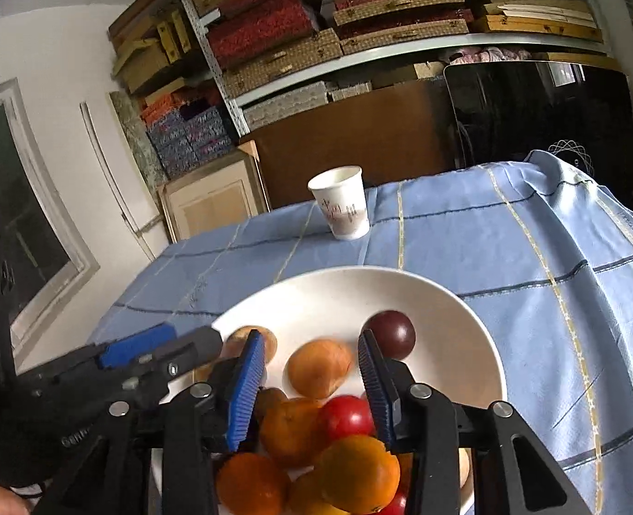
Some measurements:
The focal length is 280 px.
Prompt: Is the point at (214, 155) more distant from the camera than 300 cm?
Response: No

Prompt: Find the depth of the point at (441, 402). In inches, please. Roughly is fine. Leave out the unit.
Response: 3

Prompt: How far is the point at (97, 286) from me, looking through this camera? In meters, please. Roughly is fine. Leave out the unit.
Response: 1.07

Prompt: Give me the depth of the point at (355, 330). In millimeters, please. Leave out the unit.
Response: 237

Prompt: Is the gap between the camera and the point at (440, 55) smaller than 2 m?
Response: Yes

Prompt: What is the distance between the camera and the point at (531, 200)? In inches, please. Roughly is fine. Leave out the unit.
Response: 12

